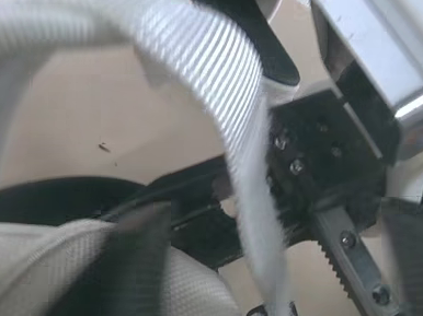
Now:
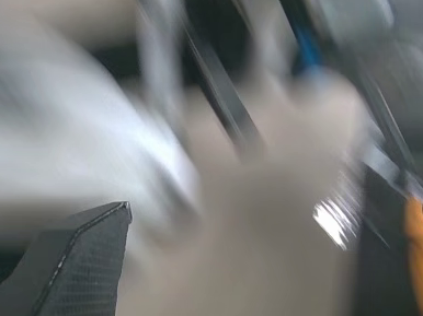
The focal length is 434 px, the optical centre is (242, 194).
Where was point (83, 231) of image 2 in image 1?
on the gripper
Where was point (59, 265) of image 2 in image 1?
on the gripper
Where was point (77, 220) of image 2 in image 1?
on the gripper
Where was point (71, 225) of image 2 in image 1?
on the gripper
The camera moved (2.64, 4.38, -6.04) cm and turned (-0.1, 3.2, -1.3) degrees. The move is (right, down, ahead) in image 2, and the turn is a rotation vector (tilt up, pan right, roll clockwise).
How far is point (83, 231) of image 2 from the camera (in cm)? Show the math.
Match in image 1: it moves with the camera, so can't triangulate
Depth by eye ~ 7.7 cm
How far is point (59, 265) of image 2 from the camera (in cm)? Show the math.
Match in image 1: it moves with the camera, so can't triangulate
Depth by eye ~ 6.7 cm
